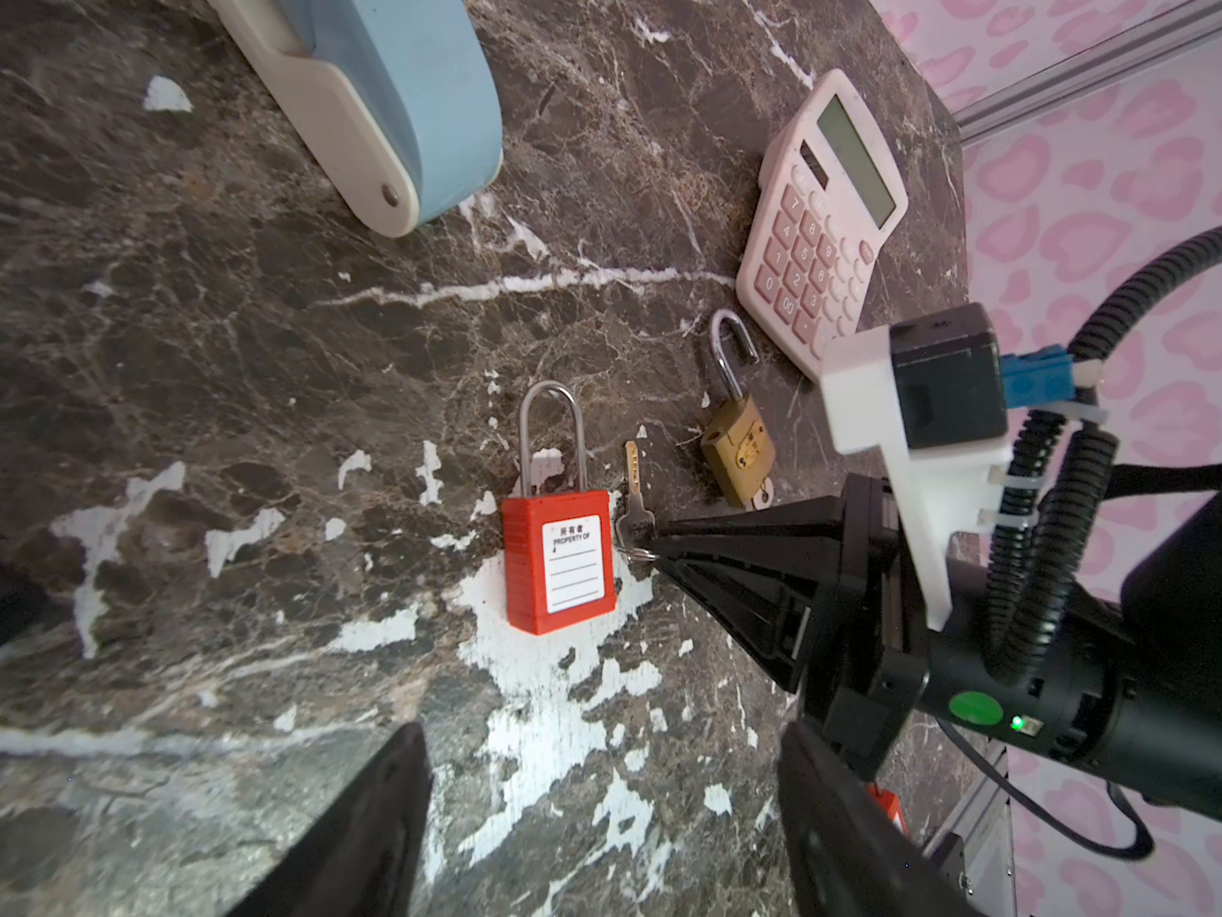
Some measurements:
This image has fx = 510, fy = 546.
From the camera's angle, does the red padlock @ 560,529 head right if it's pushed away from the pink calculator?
no

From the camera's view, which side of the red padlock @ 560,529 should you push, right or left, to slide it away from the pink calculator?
right

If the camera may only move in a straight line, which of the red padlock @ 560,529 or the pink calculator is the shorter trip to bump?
the red padlock

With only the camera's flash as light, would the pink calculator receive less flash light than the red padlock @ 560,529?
yes

